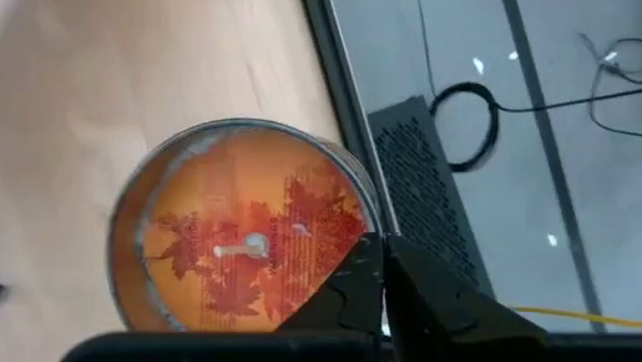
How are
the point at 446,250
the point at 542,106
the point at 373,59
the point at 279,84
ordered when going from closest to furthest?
the point at 279,84, the point at 446,250, the point at 373,59, the point at 542,106

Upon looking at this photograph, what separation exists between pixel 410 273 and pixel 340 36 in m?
0.313

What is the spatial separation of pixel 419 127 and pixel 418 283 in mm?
659

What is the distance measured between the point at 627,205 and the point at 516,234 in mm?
620

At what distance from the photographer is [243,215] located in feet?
0.422

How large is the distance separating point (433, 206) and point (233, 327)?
0.612 m

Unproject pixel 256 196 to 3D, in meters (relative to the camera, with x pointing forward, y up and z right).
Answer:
(0.128, -0.005, -0.020)

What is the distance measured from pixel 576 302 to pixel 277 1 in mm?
1668

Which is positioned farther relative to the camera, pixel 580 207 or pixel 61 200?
pixel 580 207

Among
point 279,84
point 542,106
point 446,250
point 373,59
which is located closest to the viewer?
point 279,84

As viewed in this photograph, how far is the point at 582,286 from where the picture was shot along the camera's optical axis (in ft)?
5.010

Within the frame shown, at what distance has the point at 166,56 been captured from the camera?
32.9cm

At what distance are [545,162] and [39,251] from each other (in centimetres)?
161.3

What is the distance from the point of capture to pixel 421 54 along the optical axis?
135.1cm

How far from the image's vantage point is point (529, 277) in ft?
4.739

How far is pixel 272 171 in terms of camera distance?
0.419 ft

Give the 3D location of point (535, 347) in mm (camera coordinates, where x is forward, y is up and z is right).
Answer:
(34, -14, 19)

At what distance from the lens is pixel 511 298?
141.4 centimetres

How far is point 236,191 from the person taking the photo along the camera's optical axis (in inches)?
5.07

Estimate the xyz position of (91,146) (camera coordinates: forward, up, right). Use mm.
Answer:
(309, 26, -172)

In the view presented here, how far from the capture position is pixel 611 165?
63.70 inches

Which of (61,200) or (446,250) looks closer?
(61,200)

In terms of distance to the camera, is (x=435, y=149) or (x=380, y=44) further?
(x=380, y=44)
